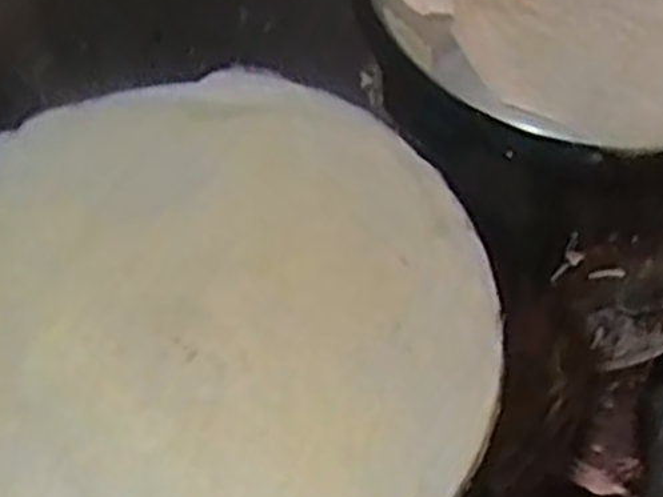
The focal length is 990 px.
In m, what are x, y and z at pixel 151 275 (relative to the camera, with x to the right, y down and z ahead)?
(-0.108, 0.018, 0.628)

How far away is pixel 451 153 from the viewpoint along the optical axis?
77.1 cm

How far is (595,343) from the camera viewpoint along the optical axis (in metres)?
0.946

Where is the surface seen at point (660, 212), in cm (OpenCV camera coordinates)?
(26.1, -3.0, 76.1)

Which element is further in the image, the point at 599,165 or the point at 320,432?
the point at 599,165

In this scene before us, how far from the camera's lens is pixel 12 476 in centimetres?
56.2

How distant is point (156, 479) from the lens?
1.787ft

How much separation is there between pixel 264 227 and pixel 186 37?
460 mm

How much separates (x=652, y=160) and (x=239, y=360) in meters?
0.328

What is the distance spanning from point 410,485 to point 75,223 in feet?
0.885

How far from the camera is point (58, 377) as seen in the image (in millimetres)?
589

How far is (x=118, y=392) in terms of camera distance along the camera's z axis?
1.899ft

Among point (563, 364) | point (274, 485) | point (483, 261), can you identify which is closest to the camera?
point (274, 485)

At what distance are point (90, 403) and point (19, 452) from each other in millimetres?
45

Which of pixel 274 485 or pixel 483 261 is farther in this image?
pixel 483 261

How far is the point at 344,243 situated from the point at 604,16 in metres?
0.273

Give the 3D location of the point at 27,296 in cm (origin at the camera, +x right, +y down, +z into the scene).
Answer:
(-17.9, 3.0, 62.5)

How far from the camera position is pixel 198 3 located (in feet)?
3.481

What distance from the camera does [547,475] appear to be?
120.9 centimetres

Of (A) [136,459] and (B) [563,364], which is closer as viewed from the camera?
(A) [136,459]

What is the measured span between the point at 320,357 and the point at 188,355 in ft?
0.250

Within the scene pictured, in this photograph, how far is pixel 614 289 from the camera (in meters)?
0.863

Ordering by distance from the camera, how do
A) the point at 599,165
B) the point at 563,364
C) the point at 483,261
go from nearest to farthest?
the point at 483,261 < the point at 599,165 < the point at 563,364
